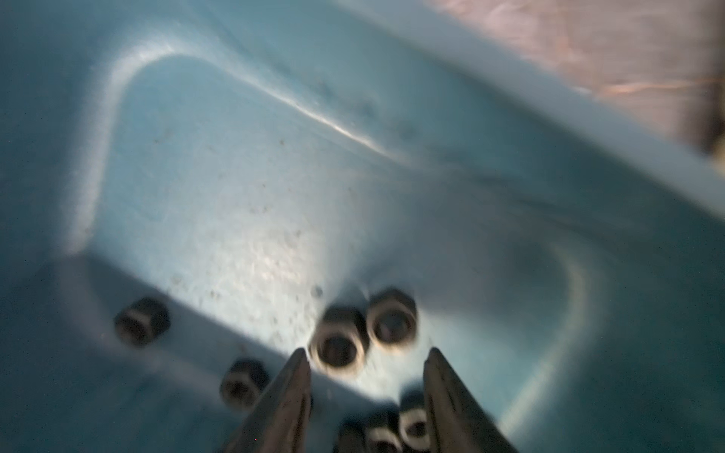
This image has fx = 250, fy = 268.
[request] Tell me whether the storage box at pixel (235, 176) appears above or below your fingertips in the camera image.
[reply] Above
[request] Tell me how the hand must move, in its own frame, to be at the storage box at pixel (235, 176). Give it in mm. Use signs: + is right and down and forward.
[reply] [-53, -57, 37]
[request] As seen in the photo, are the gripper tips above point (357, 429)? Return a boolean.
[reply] True
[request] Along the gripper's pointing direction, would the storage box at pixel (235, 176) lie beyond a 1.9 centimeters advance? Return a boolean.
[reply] True
